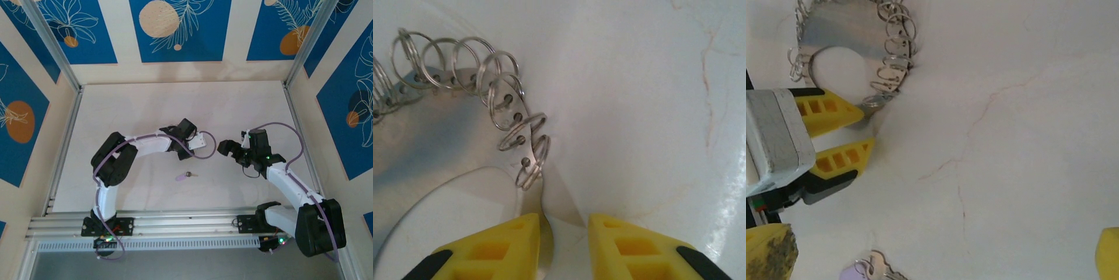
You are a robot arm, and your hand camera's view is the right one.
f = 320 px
Estimate the distance from the camera to the surface at (982, 63). Give it in m. -> 0.191
Estimate how far from the lens the white table at (1049, 53) is. Give it in m. -> 0.162
Given the key at (872, 276) and the surface at (1056, 37), return the one farther from the camera. -> key at (872, 276)
How far into the scene is the surface at (933, 82), counting from the camera in m? -> 0.218
Tell which is farther away: the surface at (1019, 261) or the surface at (896, 261). -> surface at (896, 261)
I want to know how far the surface at (767, 149) is from the camera. Give it in m. -> 0.138
Where along the depth axis is the surface at (899, 249), counting from the camera in m? -> 0.247
